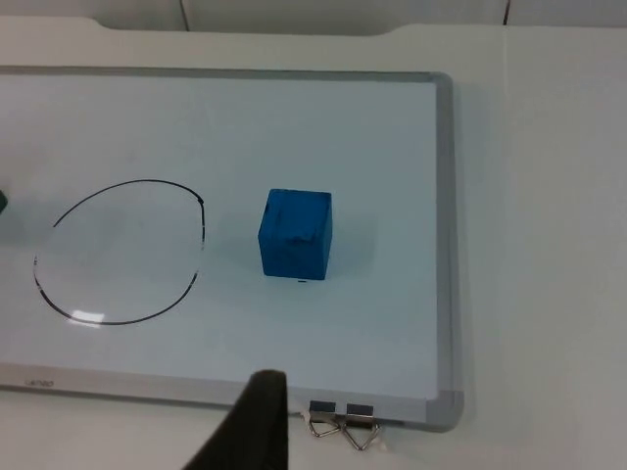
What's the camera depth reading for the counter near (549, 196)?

51.1 cm

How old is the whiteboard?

Can't tell from the photo.

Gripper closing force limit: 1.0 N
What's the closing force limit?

1.0 N

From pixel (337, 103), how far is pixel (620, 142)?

26.5 cm

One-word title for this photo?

Whiteboard

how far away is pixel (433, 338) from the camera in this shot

42.5 cm

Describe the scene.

A whiteboard with a grey frame lies on a white surface, with a blue block resting on it. A rough, broken black loop is drawn to the left of the block. Metal clips are attached to the board's near edge, and a dark, blurry shape is at the bottom of the view.

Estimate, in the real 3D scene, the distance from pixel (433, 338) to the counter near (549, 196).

18.0 cm

